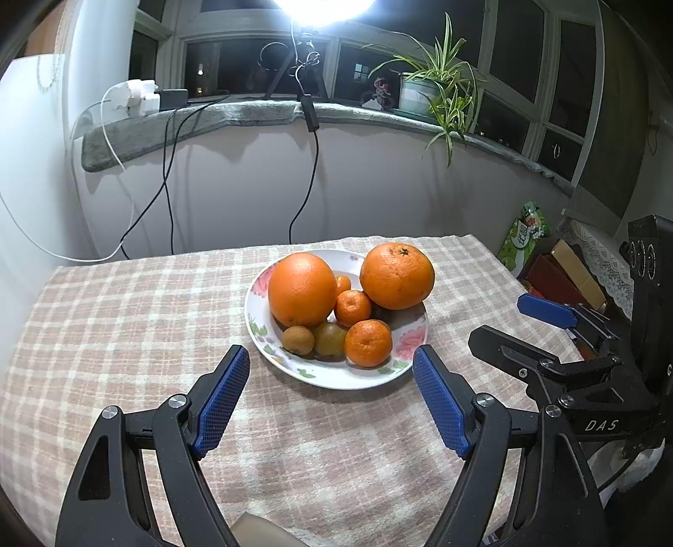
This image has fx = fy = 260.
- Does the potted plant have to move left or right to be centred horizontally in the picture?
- Left
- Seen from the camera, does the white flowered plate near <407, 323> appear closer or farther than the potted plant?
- Closer
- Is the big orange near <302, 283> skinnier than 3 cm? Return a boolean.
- False
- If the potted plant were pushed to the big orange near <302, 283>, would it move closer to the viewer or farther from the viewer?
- Closer
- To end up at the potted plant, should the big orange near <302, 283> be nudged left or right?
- Right
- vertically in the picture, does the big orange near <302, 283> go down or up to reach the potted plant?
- Up
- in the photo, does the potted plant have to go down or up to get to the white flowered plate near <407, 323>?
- Down
